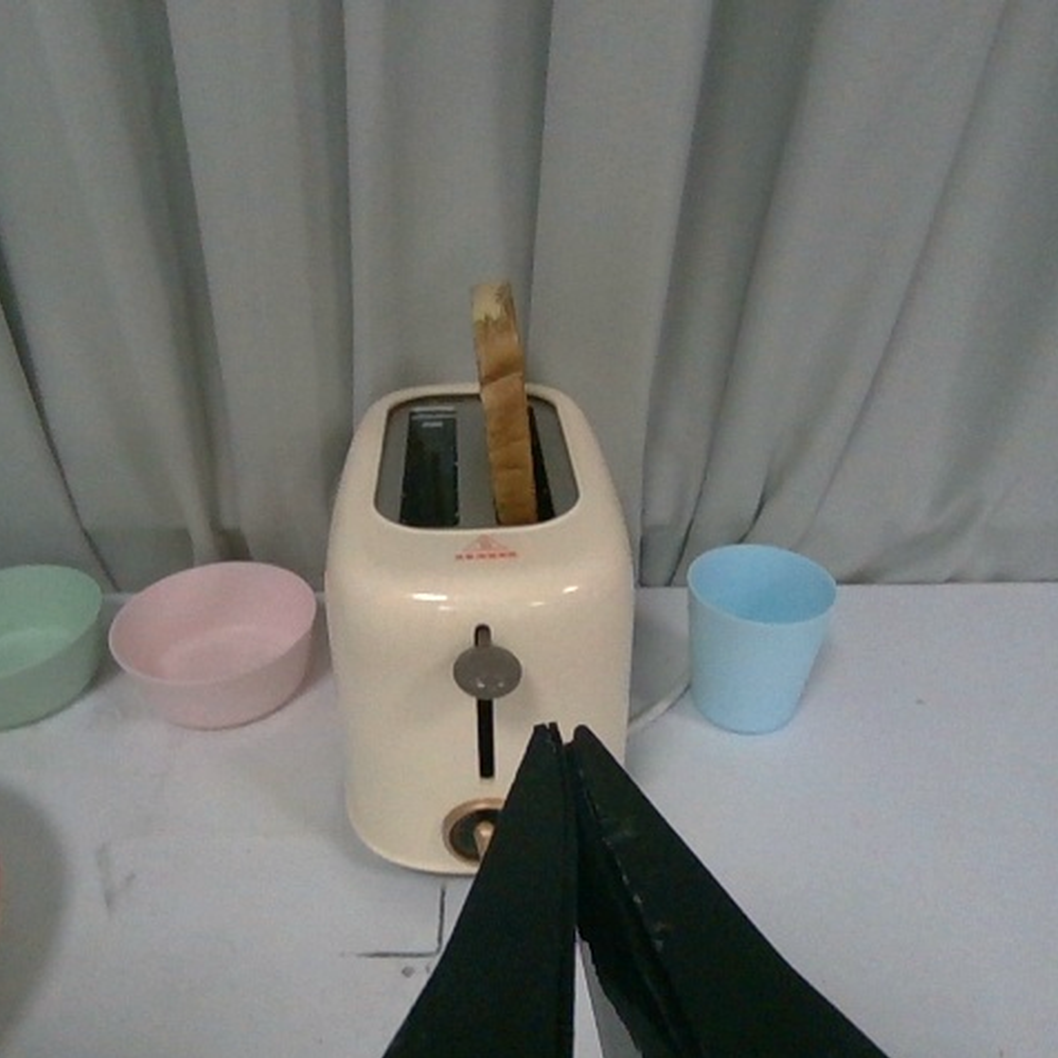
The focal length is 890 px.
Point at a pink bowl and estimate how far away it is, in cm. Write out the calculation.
Location: (214, 639)
Edge pixels: (110, 645), (310, 645)
Apparent span = 310 − 110 = 200 px
Real span ≈ 11.4 cm
Depth = focal length × real span / apparent span = 890 × 11.4 / 200 = 50.7 cm
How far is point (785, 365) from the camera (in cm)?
48.6
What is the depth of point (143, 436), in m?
0.534
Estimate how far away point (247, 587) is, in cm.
56.1
